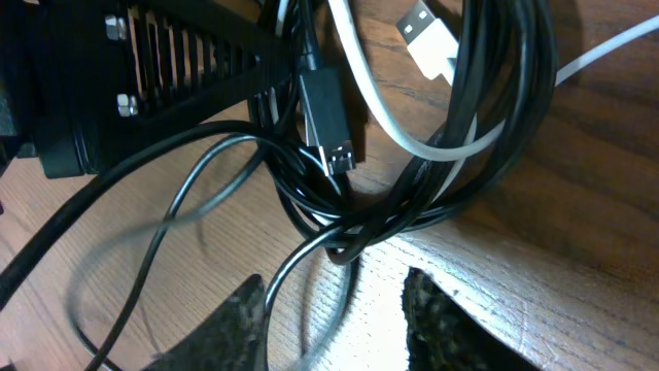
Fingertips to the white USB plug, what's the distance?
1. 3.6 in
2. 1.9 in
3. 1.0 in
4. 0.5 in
1
